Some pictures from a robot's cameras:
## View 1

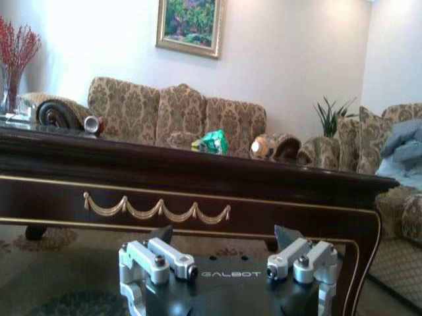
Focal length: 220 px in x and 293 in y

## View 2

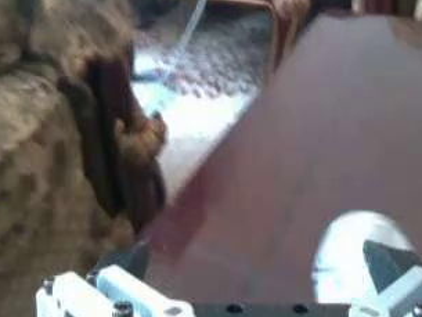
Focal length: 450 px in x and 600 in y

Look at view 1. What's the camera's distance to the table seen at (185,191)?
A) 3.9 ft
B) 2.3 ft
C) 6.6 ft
B) 2.3 ft
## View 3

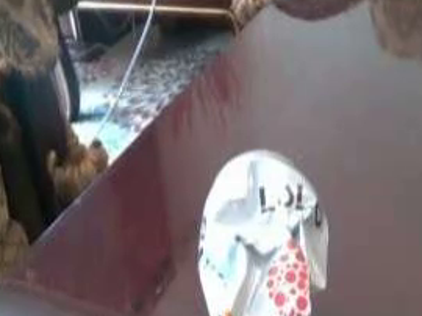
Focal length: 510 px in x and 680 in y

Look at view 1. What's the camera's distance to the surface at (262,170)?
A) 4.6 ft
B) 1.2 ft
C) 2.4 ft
C) 2.4 ft
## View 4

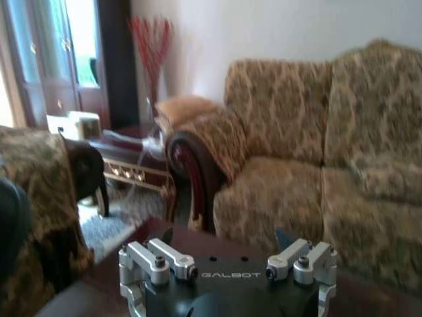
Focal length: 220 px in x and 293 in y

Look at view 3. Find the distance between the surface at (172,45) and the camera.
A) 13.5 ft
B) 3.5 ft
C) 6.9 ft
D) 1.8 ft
C) 6.9 ft
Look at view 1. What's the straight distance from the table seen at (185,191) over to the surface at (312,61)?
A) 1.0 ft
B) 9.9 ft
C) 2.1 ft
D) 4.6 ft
B) 9.9 ft
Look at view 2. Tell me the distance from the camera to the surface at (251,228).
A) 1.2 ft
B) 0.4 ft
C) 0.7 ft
A) 1.2 ft
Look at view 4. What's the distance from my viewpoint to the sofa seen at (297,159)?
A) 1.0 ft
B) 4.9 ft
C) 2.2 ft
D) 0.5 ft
B) 4.9 ft
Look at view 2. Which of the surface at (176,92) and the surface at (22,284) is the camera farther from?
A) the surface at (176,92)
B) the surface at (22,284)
A) the surface at (176,92)
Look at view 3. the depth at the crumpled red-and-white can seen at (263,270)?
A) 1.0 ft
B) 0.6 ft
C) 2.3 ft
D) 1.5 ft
B) 0.6 ft
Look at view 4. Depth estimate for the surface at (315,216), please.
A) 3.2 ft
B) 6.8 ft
A) 3.2 ft
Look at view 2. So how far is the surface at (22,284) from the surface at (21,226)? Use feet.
0.4 ft
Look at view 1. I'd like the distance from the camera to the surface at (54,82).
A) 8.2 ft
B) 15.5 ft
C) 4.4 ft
A) 8.2 ft
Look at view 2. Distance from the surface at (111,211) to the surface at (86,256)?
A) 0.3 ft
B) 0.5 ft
A) 0.3 ft
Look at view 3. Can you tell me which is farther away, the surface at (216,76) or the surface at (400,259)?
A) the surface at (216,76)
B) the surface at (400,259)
A) the surface at (216,76)
